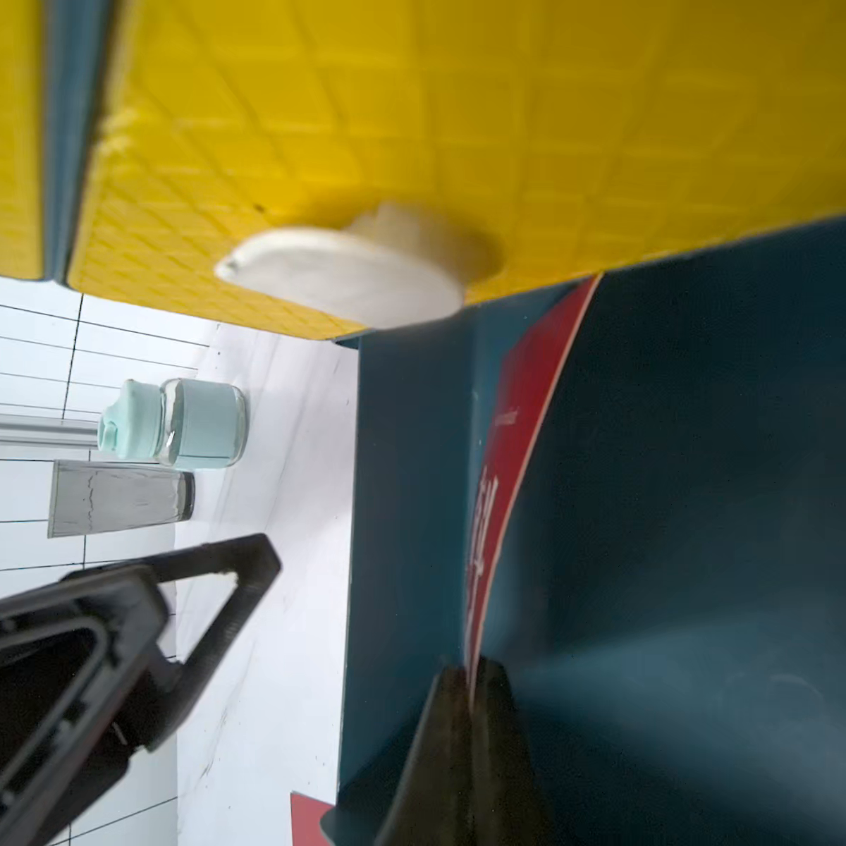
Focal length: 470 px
The width across the mint-lidded jar works out to 76 mm.
